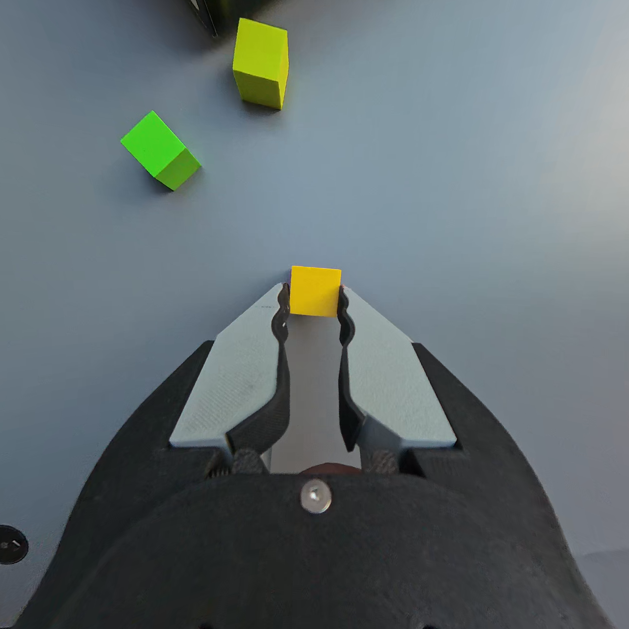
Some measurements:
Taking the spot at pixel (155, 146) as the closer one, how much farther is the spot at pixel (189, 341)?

The spot at pixel (189, 341) is farther by 4.2 cm.

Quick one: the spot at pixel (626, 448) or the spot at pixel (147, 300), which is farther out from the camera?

I'd go with the spot at pixel (626, 448).

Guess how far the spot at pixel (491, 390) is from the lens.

Roughly 20.6 cm from the viewpoint.

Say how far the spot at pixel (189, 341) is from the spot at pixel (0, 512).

Just about 19.7 cm.

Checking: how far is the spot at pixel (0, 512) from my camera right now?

The spot at pixel (0, 512) sits about 19.9 cm away.

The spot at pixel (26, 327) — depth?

It's roughly 18.1 cm from the lens.

